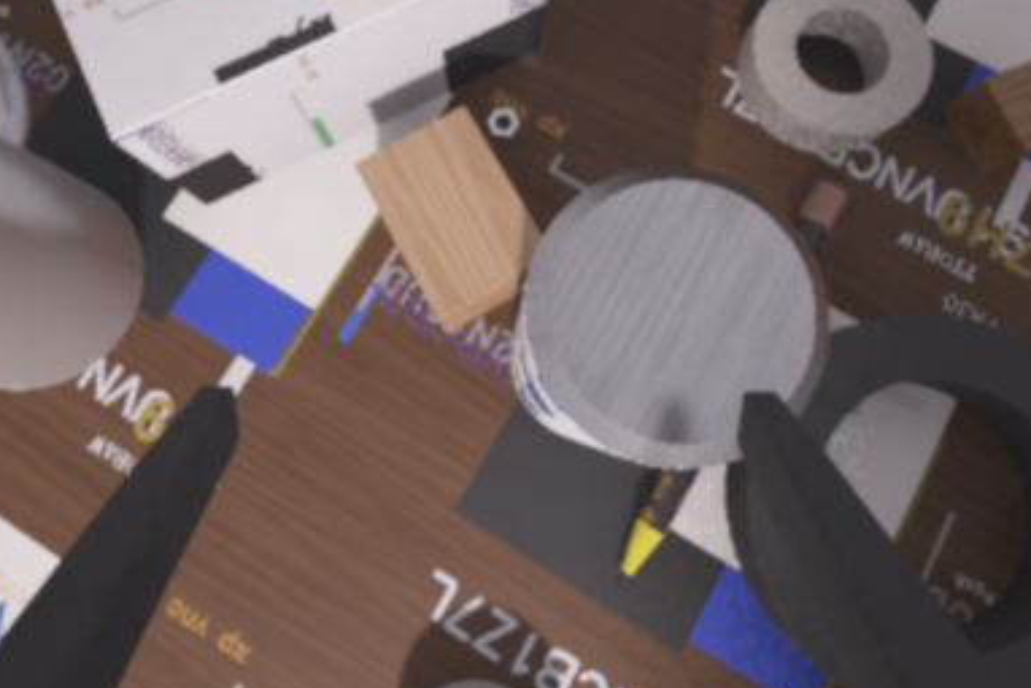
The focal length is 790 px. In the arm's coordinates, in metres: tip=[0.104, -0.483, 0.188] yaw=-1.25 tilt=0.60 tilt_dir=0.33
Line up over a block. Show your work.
Block: at (452, 217)
Going straight down, the gripper lands at: (492, 412)
Gap right in the image ≈ -0.013 m
Gap up in the image ≈ 0.056 m
Image right, in the arm's axes = (cos(yaw), sin(yaw)) = (cos(-1.25), sin(-1.25)) = (0.315, -0.949)
Image up, in the arm's axes = (-sin(yaw), cos(yaw)) = (0.949, 0.315)
Move = gap right × image right + gap up × image up = -0.013 × (0.315, -0.949) + 0.056 × (0.949, 0.315) = (0.049, 0.030) m
Goal = tip + move = (0.104, -0.483) + (0.049, 0.030) = (0.153, -0.453) m
Length of the move = √(0.049² + 0.030²) = 0.057 m
Lined up before the move (within 0.02 m)? 0.057 ≥ 0.02, so no
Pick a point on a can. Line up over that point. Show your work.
Can: at (667, 317)
Going straight down, the gripper lands at: (492, 412)
Gap right in the image ≈ 0.030 m
Gap up in the image ≈ 0.016 m
Image right, in the arm's axes = (cos(yaw), sin(yaw)) = (cos(-1.25), sin(-1.25)) = (0.315, -0.949)
Image up, in the arm's axes = (-sin(yaw), cos(yaw)) = (0.949, 0.315)
Move = gap right × image right + gap up × image up = 0.030 × (0.315, -0.949) + 0.016 × (0.949, 0.315) = (0.025, -0.023) m
Goal = tip + move = (0.104, -0.483) + (0.025, -0.023) = (0.129, -0.506) m
Length of the move = √(0.025² + (-0.023)²) = 0.034 m
Lined up before the move (within 0.02 m)? 0.034 ≥ 0.02, so no
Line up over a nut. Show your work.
Nut: at (503, 133)
Going straight down, the gripper lands at: (492, 412)
Gap right in the image ≈ 0.003 m
Gap up in the image ≈ 0.095 m
Image right, in the arm's axes = (cos(yaw), sin(yaw)) = (cos(-1.25), sin(-1.25)) = (0.315, -0.949)
Image up, in the arm's axes = (-sin(yaw), cos(yaw)) = (0.949, 0.315)
Move = gap right × image right + gap up × image up = 0.003 × (0.315, -0.949) + 0.095 × (0.949, 0.315) = (0.091, 0.027) m
Goal = tip + move = (0.104, -0.483) + (0.091, 0.027) = (0.195, -0.456) m
Length of the move = √(0.091² + 0.027²) = 0.095 m
Lined up before the move (within 0.02 m)? 0.095 ≥ 0.02, so no
